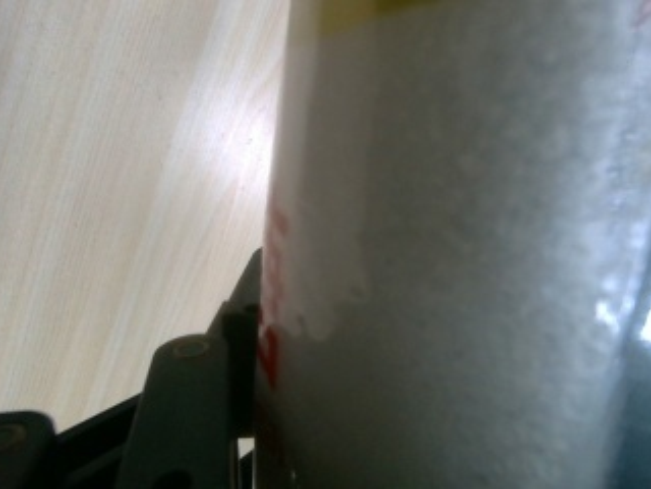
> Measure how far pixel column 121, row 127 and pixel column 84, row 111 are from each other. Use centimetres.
1.9 cm
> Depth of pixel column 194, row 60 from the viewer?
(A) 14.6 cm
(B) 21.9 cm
B
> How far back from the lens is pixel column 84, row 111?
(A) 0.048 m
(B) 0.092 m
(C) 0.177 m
C
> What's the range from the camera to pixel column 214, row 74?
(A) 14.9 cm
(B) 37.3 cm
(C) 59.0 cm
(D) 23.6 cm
D
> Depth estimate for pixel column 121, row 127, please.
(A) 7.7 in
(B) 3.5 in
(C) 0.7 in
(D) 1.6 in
A
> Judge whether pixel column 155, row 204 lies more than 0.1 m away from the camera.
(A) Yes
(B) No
A
